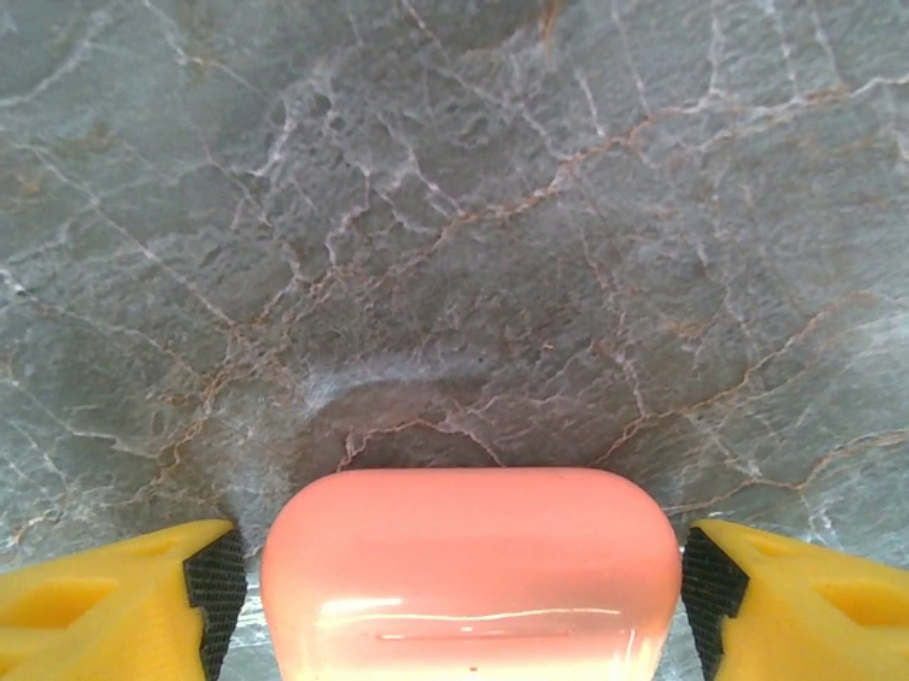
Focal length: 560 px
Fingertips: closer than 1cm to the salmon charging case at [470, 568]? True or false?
false
